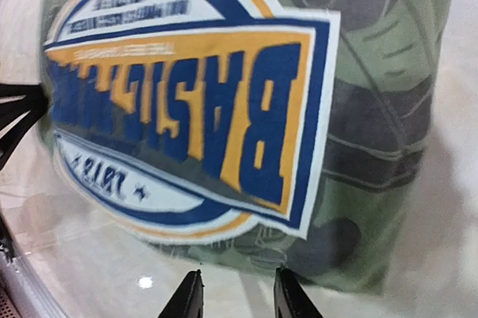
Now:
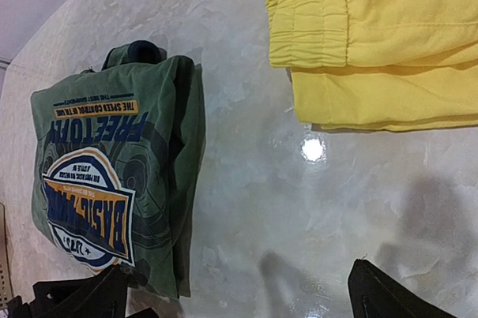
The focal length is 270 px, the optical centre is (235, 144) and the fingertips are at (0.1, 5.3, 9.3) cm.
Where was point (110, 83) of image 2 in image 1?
out of view
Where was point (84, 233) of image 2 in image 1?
[131, 150]
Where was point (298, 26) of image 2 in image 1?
out of view
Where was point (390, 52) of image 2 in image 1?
out of view
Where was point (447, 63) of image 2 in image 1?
out of view
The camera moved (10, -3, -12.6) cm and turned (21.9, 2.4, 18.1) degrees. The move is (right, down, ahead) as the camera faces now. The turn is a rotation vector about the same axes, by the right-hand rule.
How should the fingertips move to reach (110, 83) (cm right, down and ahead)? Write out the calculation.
In image 1: out of view, so can't triangulate
Estimated depth: about 22.8 cm
Right of the camera: about -11.6 cm
Down from the camera: about -5.7 cm
Offset = (right, down, depth) - fingertips = (-11.6, -5.7, 22.8) - (0.1, 5.3, 9.3) = (-11.7, -11.0, 13.5) cm
Between the fingers? no
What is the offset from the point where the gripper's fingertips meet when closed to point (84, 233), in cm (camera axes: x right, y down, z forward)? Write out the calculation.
In image 1: (131, 150)
Lens distortion: too large to triangulate
Estimated depth: about 22.1 cm
Right of the camera: about -14.5 cm
Down from the camera: about 8.6 cm
Offset = (right, down, depth) - fingertips = (-14.5, 8.6, 22.1) - (0.1, 5.3, 9.3) = (-14.6, 3.3, 12.8) cm
Between the fingers? no
